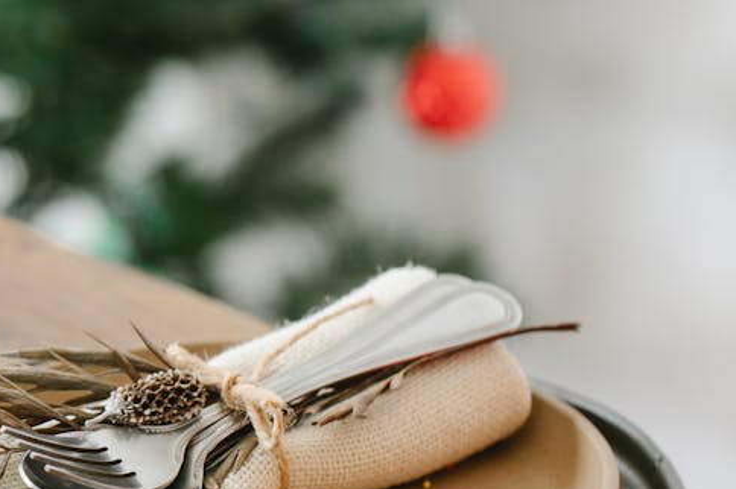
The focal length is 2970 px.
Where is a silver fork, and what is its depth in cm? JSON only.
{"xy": [215, 422], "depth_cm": 99.6}
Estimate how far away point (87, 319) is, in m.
1.263
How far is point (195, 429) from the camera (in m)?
0.988
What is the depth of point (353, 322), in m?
1.056
